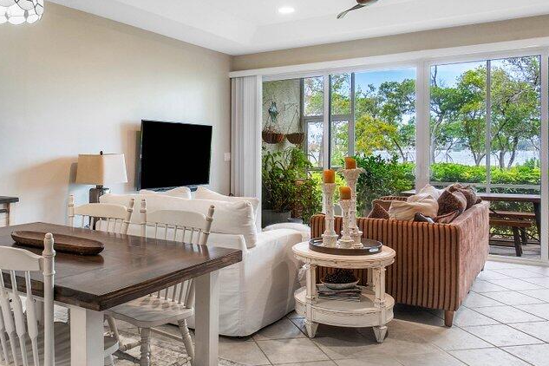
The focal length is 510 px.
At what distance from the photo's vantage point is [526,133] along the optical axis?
19.8 ft

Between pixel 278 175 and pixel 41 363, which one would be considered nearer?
pixel 41 363

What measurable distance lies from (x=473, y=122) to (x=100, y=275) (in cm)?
535

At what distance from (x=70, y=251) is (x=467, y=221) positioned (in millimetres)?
2977

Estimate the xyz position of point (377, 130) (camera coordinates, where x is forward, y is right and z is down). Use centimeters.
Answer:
(673, 126, -67)

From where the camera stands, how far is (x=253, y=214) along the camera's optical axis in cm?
341

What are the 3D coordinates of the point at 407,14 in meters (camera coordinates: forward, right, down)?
(5.87, 1.42, -1.86)

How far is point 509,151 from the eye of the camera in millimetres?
6127

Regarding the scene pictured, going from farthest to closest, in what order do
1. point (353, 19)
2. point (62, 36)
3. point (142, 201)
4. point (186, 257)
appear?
point (353, 19)
point (62, 36)
point (142, 201)
point (186, 257)

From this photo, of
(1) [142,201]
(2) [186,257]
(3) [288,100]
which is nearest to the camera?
(2) [186,257]

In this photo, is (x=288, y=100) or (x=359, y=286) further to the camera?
(x=288, y=100)

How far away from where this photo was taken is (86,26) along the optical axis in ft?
16.2

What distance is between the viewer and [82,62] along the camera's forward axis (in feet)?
16.1

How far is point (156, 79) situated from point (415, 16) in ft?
9.75

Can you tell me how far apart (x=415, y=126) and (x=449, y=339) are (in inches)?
132

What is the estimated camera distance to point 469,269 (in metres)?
4.23

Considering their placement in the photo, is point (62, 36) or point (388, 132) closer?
point (62, 36)

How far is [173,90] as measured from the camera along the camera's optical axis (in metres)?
6.24

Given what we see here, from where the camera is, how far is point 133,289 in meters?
1.72

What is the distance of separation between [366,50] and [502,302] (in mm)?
3388

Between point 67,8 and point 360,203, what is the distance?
4251 mm

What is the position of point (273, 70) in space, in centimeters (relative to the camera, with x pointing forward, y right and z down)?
(711, -4, -155)

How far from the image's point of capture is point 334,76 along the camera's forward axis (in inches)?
275
